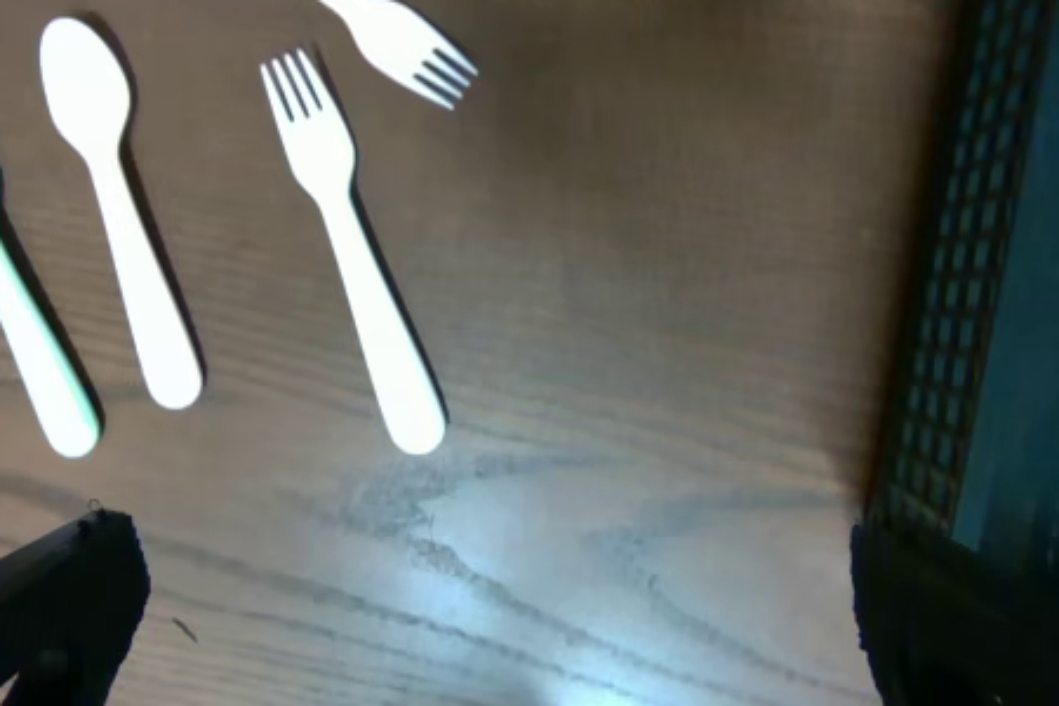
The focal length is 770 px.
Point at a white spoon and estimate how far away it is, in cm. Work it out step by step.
Location: (88, 90)
Edge pixels: (62, 17), (190, 401)
Apparent size = sqrt((190 - 62)^2 + (401 - 17)^2) = 405 px
Physical size ≈ 16.5 cm
Distance from the camera = focal length * physical size / apparent size = 770 * 16.5 / 405 = 31.4 cm
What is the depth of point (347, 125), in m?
0.30
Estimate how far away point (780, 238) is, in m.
0.29
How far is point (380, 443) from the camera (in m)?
0.30
